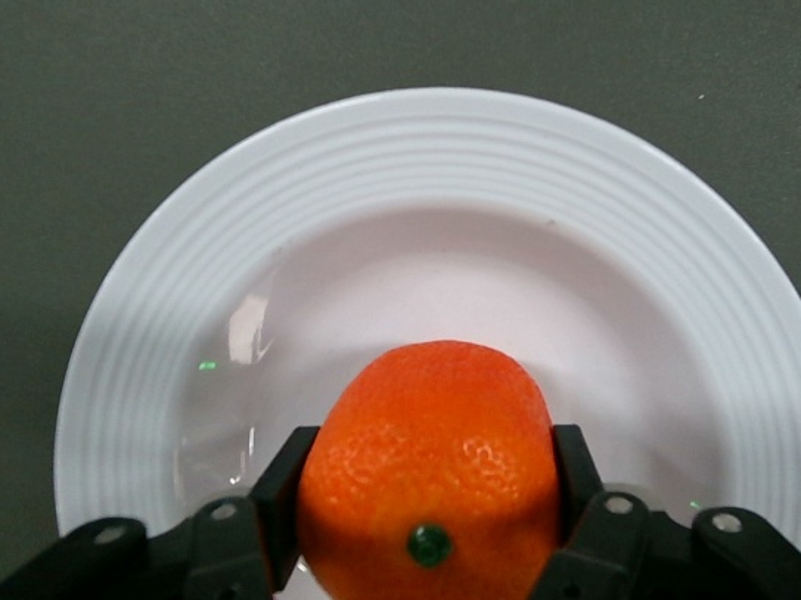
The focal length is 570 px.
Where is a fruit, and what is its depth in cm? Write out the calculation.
Pixel: (430, 475)
Edges: (301, 473), (558, 473)
Span in the image = 558 − 301 = 257 px
Actual span ≈ 5.9 cm
Distance from the camera = focal length × actual span / span in the image = 570 × 5.9 / 257 = 13.1 cm
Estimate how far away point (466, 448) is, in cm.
12.6
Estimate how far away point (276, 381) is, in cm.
17.7
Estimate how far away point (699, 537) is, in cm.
10.5
